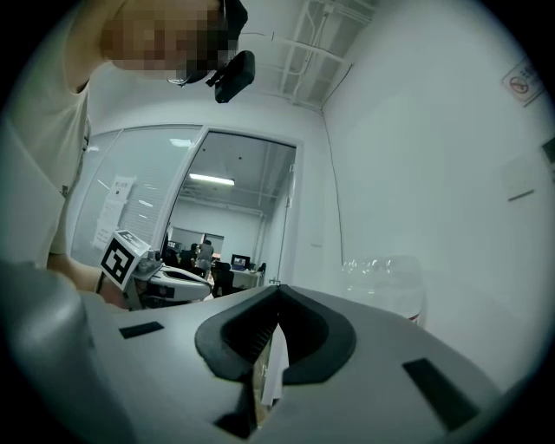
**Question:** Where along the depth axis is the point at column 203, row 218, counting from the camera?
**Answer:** about 435.6 centimetres

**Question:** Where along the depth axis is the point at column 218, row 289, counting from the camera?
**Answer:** about 221.1 centimetres

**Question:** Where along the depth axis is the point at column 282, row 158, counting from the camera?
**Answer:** about 285.0 centimetres

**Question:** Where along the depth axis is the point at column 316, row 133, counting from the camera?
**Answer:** about 125.1 centimetres

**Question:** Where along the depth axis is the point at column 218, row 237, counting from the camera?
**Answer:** about 437.1 centimetres

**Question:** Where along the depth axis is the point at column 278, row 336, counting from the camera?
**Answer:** about 72.2 centimetres

